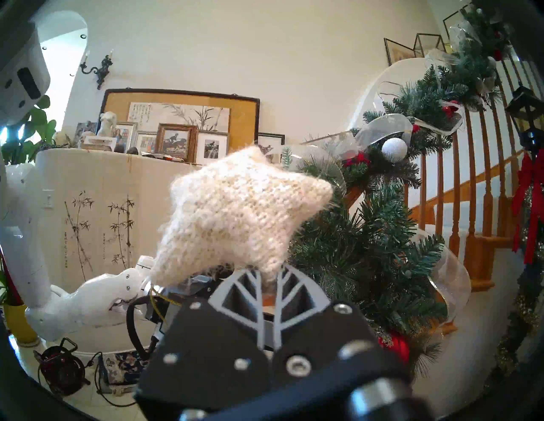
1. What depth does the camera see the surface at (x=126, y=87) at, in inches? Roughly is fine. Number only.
65
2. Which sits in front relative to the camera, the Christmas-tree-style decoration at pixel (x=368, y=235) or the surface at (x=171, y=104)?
Christmas-tree-style decoration at pixel (x=368, y=235)
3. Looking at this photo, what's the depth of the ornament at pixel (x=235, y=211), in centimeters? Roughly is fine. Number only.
11
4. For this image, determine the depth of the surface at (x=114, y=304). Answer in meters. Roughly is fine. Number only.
0.29
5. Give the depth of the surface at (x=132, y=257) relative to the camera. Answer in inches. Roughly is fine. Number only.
51
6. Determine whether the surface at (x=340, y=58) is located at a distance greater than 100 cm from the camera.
yep
